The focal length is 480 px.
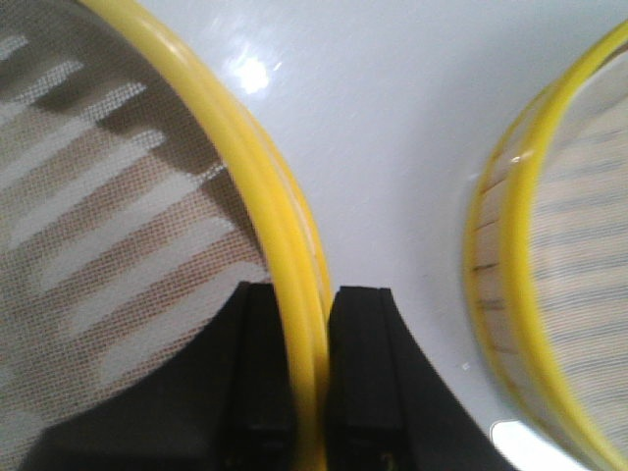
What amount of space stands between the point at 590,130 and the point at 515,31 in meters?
0.073

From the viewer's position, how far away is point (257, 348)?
0.090 metres

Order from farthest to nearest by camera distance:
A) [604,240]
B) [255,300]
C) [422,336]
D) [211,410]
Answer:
[422,336] > [604,240] > [255,300] > [211,410]

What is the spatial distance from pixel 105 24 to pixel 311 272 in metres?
0.069

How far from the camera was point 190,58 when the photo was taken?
9.2cm

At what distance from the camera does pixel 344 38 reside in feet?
0.862

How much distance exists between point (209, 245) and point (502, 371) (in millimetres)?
150

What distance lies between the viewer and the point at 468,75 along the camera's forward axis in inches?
10.09

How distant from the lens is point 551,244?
0.698 ft

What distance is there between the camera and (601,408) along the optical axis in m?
0.207

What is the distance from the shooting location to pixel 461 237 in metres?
0.244

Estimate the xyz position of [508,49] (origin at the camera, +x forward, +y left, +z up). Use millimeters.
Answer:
(256, -103, 87)

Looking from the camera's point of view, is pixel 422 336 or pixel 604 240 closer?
pixel 604 240

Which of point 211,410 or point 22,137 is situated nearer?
point 211,410

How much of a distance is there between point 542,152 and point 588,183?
0.048 meters

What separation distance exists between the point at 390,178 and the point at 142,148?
137 millimetres

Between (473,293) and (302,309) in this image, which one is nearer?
(302,309)

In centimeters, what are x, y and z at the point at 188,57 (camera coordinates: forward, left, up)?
(9.1, 2.4, 3.0)

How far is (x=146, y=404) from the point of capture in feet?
0.234

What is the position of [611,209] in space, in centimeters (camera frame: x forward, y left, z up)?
(21.4, -13.1, 0.2)

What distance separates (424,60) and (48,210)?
195 mm

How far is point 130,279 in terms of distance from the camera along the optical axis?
0.149 metres

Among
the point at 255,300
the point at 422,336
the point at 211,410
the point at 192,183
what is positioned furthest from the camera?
the point at 422,336
